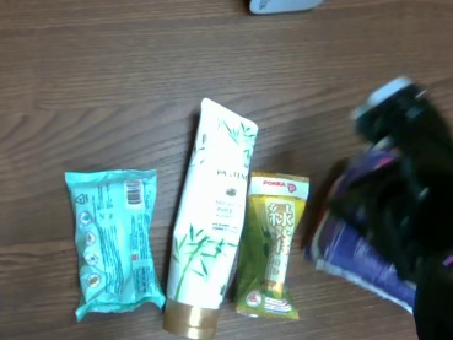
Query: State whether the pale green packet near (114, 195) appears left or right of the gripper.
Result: Left
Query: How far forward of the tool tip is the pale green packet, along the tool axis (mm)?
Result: Approximately 236 millimetres
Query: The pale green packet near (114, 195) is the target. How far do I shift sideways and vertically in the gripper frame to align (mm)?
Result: Left: 77 millimetres, then down: 132 millimetres
